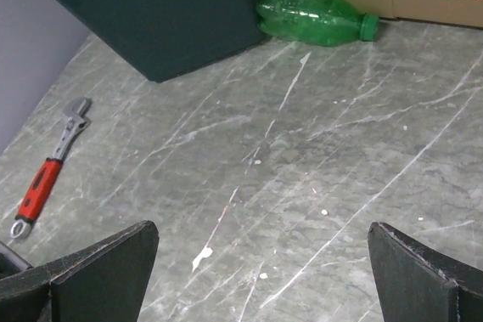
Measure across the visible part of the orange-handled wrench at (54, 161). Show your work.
Physical span ≈ 25.0 cm
Opposite edges: (20, 237), (85, 97)
Span in pixels = sqrt((85 - 20)^2 + (237 - 97)^2) = 154 px
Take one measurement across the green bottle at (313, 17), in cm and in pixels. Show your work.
Physical span ≈ 16.1 cm
Opposite edges: (256, 8), (377, 28)
Span in pixels = sqrt((377 - 256)^2 + (28 - 8)^2) = 123 px
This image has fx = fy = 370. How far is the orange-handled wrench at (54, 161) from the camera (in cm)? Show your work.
Depth = focal length * physical span / span in pixels = 370 * 25.0 / 154 = 60.1 cm
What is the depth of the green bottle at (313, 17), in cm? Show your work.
Depth = focal length * physical span / span in pixels = 370 * 16.1 / 123 = 48.4 cm
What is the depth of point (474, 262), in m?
0.331
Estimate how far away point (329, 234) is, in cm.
38.9
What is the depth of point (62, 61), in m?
0.735
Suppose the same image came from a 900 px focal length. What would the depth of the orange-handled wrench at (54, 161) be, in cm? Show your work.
Depth = focal length * physical span / span in pixels = 900 * 25.0 / 154 = 146.1 cm
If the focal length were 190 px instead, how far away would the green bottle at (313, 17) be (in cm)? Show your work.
Depth = focal length * physical span / span in pixels = 190 * 16.1 / 123 = 24.9 cm
